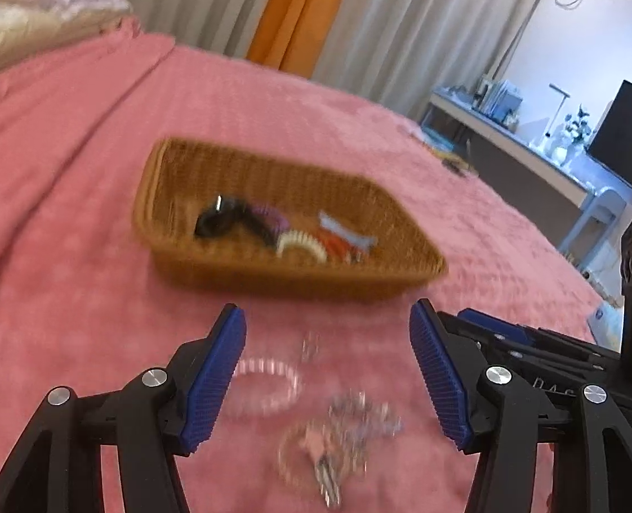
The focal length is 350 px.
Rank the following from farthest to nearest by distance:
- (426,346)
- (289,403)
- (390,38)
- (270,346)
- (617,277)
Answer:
1. (390,38)
2. (617,277)
3. (270,346)
4. (289,403)
5. (426,346)

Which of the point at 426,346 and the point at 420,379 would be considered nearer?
the point at 426,346

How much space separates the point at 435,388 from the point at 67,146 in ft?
1.391

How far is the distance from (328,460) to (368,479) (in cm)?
3.3

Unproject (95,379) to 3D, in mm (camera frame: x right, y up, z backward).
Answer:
(-135, -79, -173)

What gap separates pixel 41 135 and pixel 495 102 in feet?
8.185

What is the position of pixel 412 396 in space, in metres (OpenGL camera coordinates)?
(0.077, -0.116, -0.261)

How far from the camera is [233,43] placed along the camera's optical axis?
1.662m

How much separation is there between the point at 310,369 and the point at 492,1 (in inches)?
107.69

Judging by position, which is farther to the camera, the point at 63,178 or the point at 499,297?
the point at 499,297

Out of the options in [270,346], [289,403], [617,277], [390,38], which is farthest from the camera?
[390,38]

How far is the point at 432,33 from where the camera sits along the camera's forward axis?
6.125ft

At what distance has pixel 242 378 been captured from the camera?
225 millimetres

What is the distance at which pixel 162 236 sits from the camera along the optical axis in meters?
0.213

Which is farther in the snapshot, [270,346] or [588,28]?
[588,28]

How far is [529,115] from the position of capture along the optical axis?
1913 mm

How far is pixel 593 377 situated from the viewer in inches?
4.51

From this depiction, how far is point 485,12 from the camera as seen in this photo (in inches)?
71.06

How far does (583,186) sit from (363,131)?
1.049 metres

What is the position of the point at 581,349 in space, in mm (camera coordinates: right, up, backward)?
(168, -65, -170)

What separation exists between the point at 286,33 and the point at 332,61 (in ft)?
1.175

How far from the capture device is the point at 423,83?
2102mm

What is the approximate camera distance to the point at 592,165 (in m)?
1.499
